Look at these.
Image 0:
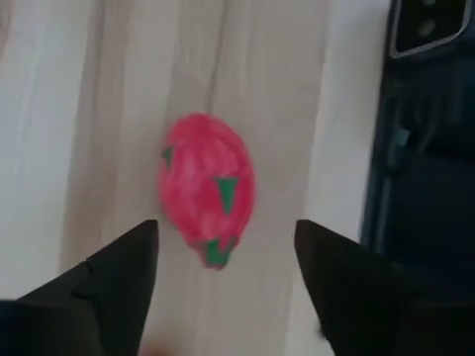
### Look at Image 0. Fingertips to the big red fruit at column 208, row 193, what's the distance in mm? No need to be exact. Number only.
35

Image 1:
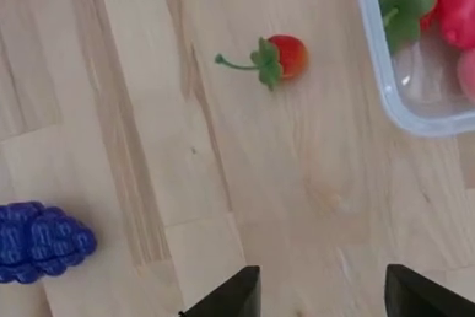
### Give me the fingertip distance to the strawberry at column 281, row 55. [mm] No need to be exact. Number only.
150

